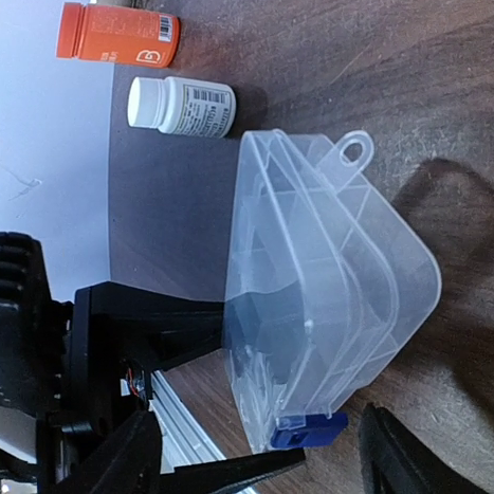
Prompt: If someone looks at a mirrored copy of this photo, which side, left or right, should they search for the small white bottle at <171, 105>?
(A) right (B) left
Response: A

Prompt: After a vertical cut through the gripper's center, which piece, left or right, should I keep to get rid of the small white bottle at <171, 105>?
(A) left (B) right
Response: B

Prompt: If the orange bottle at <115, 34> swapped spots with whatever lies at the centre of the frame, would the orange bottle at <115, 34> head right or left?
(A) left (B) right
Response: B

